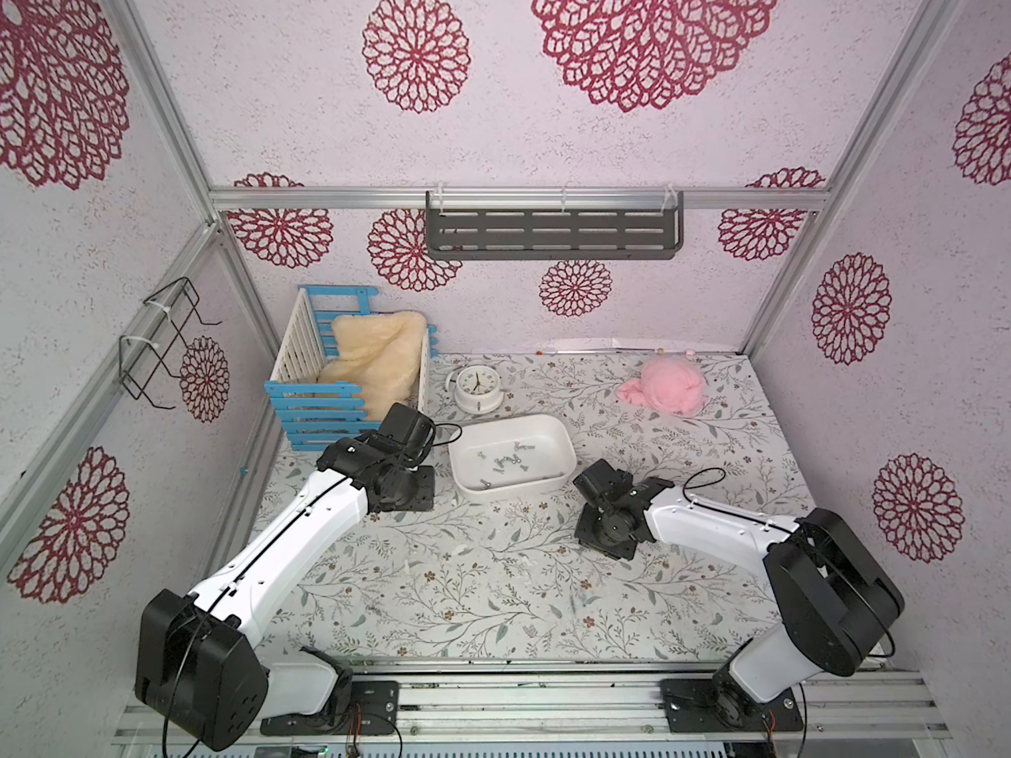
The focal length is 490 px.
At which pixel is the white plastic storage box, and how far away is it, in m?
(491, 458), 1.042 m
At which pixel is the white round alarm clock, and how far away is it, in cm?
(475, 388), 111.5 cm
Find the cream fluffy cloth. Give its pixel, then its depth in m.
(381, 353), 1.111 m
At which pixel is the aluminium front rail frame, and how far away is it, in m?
(564, 707), 0.767 m
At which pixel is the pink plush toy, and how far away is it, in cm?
(671, 383), 107.3 cm
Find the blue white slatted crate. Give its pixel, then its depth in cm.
(309, 410), 110.4 cm
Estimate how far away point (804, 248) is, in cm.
101.9
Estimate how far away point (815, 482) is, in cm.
103.0
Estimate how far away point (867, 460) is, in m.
0.899
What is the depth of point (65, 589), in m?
0.652
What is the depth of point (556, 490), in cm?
99.7
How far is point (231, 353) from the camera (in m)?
1.068
